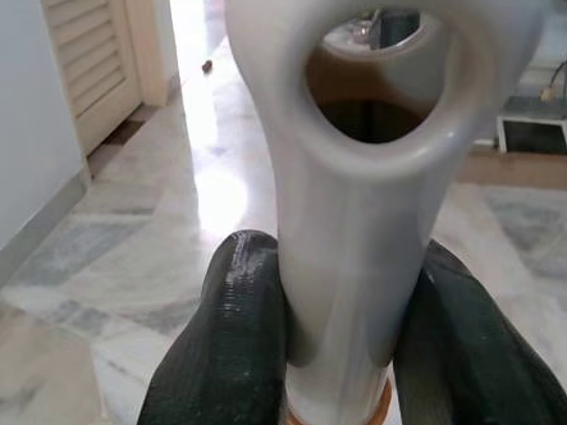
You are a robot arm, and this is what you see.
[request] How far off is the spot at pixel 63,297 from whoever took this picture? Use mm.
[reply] 1192mm
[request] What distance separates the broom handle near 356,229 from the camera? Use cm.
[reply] 6.4cm
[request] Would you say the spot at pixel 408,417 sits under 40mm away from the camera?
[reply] no
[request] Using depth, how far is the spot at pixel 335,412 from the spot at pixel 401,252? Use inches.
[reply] 1.8in
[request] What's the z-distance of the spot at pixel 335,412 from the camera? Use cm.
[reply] 9.8cm
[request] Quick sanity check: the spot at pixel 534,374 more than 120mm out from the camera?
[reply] no
